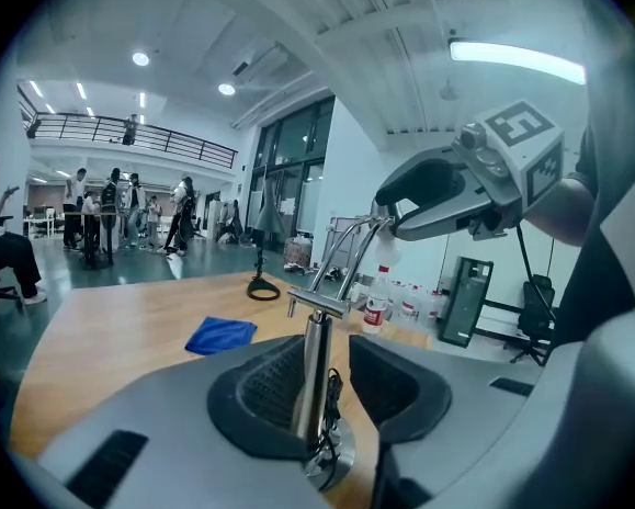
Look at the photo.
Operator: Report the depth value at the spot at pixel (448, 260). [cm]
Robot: about 211.5 cm
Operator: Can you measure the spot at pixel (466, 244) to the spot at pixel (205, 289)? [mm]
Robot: about 3029 mm
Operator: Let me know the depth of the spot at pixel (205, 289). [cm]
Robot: about 64.8 cm
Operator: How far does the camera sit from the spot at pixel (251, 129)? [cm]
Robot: about 470.6 cm
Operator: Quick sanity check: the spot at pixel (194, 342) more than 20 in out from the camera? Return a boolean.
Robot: false
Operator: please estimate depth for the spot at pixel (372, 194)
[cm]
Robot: about 261.0 cm
